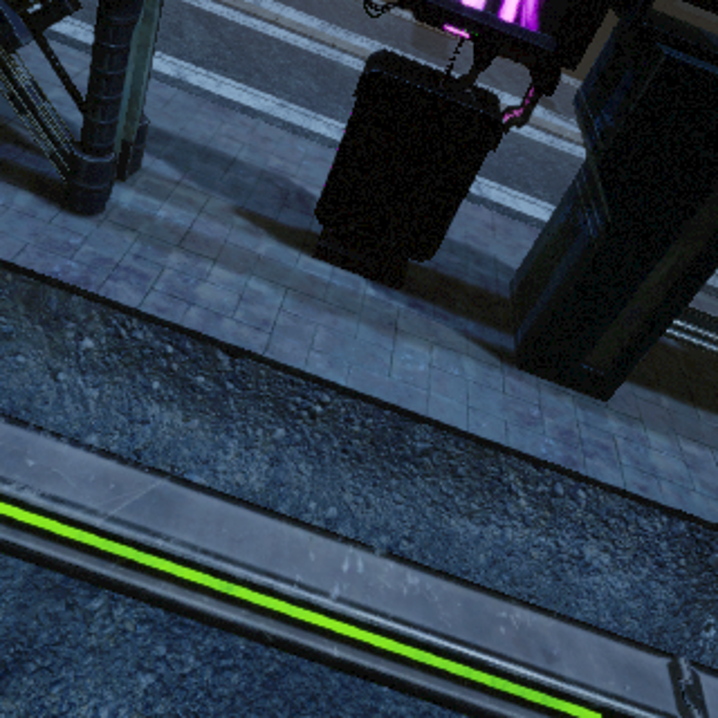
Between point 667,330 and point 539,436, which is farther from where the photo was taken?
point 667,330

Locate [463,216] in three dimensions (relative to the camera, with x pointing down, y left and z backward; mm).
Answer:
(-2086, -1471, -10475)

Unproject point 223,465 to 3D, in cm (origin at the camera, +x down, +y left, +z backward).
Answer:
(99, 130, -669)

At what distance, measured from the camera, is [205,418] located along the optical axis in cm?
676

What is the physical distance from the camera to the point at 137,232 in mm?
7419

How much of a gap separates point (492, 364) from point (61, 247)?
184 inches

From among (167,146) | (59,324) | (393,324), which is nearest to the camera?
(59,324)

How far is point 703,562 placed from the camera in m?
7.48

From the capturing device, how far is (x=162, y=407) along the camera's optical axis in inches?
263

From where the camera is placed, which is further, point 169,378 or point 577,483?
point 577,483

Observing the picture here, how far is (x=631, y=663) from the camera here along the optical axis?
622 centimetres

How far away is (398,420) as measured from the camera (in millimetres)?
6998

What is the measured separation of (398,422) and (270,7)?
37.0 feet

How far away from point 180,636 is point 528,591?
3.31 meters

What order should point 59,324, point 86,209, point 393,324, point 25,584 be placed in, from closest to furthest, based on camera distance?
point 25,584 → point 59,324 → point 86,209 → point 393,324

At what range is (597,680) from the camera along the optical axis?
5961 millimetres

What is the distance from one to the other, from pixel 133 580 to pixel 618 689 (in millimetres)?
3930

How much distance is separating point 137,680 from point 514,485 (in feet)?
12.6

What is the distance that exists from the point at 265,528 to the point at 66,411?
2.24m

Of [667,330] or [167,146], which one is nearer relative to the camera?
[667,330]

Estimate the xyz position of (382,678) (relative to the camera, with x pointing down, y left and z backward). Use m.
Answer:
(2.58, -0.16, -5.96)

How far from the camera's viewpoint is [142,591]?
222 inches

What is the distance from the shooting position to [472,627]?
588cm
